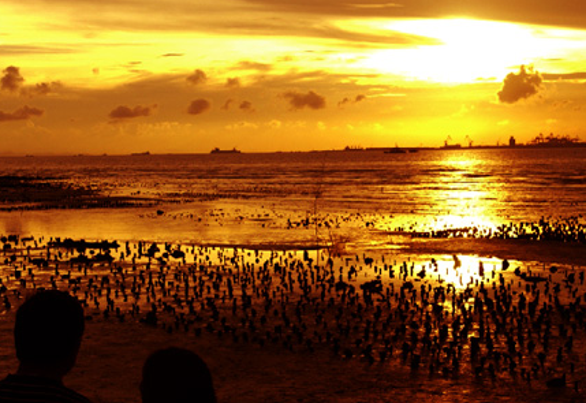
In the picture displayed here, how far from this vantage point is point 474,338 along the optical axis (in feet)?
47.8

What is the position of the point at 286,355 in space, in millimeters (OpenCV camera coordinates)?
(-119, 2681, 14227)

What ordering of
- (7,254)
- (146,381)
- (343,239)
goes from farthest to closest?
(343,239), (7,254), (146,381)

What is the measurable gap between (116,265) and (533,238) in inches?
675

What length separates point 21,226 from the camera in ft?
132

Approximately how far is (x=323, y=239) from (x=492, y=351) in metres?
19.5

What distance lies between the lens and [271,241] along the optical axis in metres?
32.8

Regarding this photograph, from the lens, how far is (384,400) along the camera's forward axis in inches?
462

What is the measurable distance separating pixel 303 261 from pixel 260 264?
1.51m

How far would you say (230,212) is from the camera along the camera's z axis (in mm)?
49581

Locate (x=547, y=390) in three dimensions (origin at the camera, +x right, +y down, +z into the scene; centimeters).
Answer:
(380, 282, 1214)

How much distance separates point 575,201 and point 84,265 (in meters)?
40.6

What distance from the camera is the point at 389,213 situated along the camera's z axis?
4908cm

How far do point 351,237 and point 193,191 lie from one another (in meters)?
44.4

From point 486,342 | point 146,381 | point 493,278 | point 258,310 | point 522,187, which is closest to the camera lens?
point 146,381

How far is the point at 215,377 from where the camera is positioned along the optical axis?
13.0 m

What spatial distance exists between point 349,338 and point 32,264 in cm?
1382

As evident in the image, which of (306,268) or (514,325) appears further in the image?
(306,268)

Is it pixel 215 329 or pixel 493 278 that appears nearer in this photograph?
pixel 215 329

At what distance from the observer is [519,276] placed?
22.8 meters

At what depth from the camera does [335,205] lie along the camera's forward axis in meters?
56.2

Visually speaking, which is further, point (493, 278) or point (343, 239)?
point (343, 239)

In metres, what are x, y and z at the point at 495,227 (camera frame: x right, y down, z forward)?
(9.62, 1.24, 39.00)
